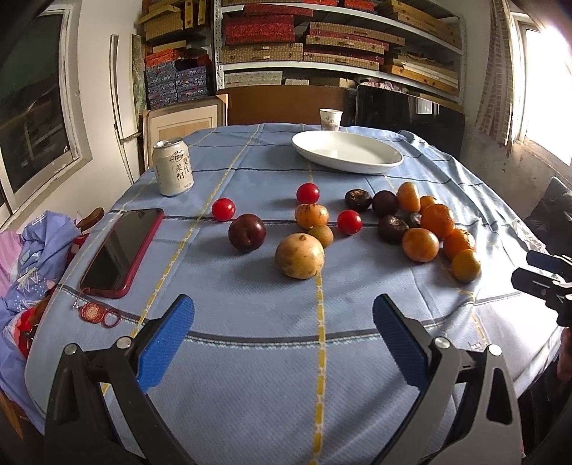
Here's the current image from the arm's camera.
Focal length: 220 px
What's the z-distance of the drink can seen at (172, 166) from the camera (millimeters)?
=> 305 millimeters.
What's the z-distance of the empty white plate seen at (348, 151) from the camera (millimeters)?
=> 507 millimeters.
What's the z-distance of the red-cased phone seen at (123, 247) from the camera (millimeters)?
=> 226 millimeters.
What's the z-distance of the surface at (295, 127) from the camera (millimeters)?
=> 702 millimeters.
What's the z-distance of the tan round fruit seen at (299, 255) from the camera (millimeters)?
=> 190 millimeters.
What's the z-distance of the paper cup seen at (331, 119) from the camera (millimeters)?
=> 593 millimeters.
